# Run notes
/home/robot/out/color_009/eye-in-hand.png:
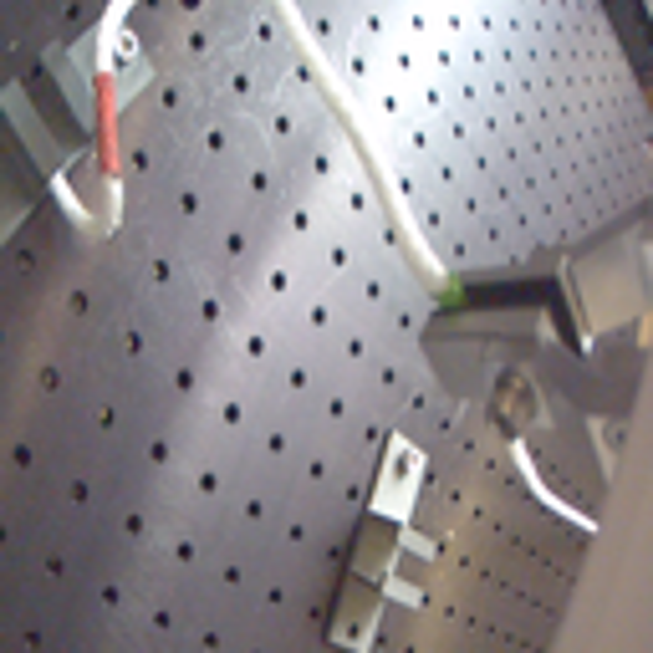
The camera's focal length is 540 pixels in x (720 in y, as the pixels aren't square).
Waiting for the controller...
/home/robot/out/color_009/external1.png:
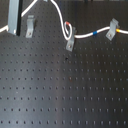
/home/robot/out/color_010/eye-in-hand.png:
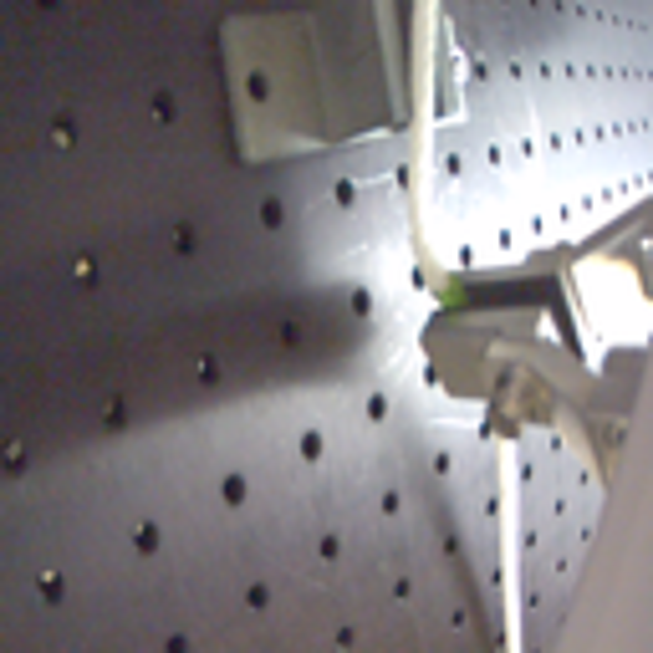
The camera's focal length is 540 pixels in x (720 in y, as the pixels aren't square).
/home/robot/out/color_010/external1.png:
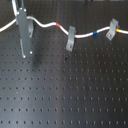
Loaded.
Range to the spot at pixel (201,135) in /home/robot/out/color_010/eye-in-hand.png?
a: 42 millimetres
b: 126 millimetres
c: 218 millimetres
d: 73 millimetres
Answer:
b
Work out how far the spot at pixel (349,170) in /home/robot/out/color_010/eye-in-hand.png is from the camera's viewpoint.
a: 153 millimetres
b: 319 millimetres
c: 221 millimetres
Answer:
a
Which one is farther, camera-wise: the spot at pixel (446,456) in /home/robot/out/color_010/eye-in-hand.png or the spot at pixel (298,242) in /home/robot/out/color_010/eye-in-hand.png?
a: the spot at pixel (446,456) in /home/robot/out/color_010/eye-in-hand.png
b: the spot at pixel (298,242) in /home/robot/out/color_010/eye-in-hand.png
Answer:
a
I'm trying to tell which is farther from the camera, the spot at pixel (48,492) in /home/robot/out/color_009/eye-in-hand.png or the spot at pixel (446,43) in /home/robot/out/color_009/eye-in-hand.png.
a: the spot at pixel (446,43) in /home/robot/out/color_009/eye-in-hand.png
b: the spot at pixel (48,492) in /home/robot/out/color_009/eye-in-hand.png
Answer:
a
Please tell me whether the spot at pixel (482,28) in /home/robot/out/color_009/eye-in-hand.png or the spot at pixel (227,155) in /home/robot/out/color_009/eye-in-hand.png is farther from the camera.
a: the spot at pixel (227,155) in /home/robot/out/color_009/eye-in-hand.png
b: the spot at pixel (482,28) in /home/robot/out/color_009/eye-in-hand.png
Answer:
b
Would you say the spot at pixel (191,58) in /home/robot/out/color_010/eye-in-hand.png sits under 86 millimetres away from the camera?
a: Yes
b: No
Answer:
b
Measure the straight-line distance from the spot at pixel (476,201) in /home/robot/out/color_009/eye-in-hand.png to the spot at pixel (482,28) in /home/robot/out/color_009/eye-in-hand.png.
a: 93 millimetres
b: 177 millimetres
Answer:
a
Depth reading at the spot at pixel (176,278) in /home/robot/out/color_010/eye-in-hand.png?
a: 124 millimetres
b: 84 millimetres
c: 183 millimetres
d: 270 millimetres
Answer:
a
